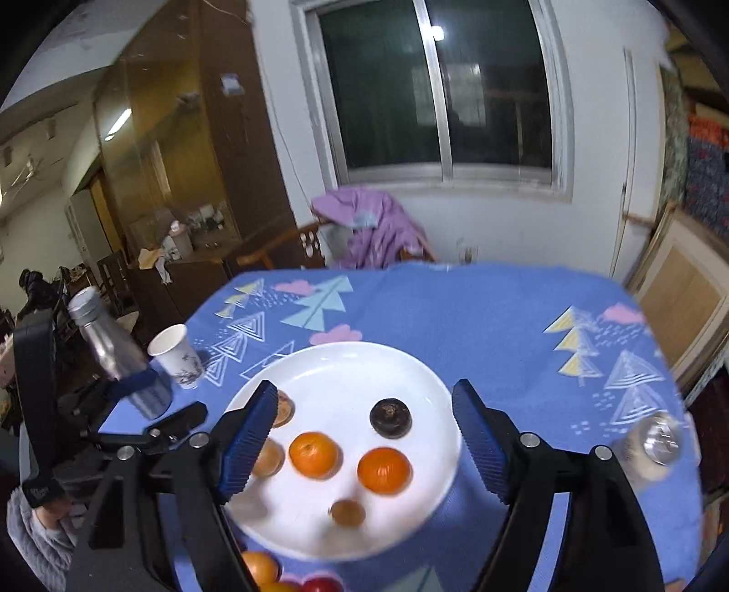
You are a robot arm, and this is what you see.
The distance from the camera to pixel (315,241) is 45.9 in.
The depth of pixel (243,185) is 41.7 in.
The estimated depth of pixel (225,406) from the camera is 13.4 in.
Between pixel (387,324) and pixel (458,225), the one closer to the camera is pixel (387,324).
